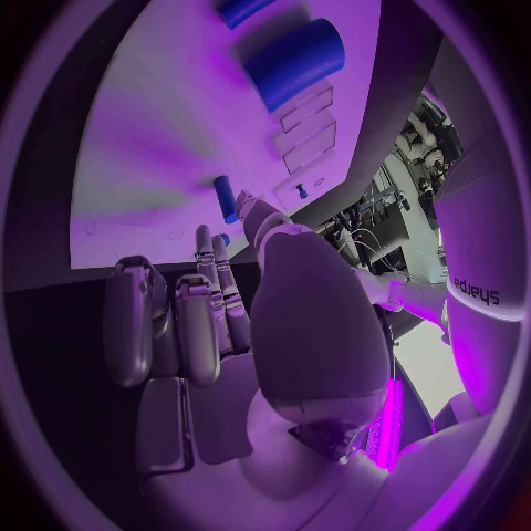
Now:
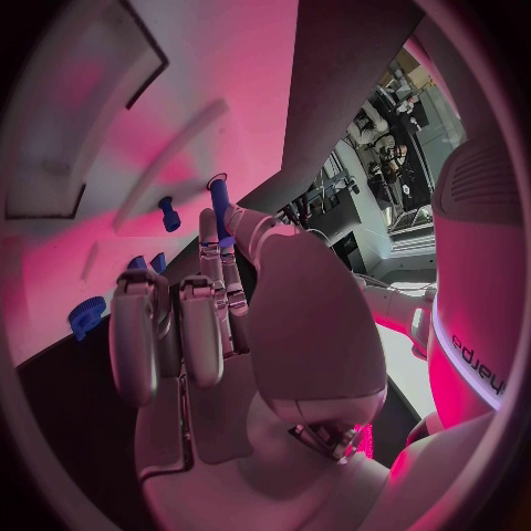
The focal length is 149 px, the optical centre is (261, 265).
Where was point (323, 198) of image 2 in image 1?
[373, 211]
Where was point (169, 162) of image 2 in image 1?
[310, 168]
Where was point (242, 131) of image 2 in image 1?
[334, 160]
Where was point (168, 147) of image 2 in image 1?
[312, 163]
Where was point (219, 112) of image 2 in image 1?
[330, 153]
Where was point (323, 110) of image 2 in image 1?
[370, 146]
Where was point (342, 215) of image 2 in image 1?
[391, 229]
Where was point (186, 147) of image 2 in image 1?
[317, 164]
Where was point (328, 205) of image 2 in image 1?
[377, 218]
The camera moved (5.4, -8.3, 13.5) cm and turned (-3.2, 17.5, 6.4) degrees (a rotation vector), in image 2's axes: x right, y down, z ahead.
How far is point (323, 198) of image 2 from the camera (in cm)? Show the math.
Match in image 1: (373, 211)
Lens distortion: too large to triangulate
Depth by eye ~ 135.6 cm
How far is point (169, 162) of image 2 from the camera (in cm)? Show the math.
Match in image 1: (310, 168)
Lens distortion: too large to triangulate
Depth by eye ~ 7.4 cm
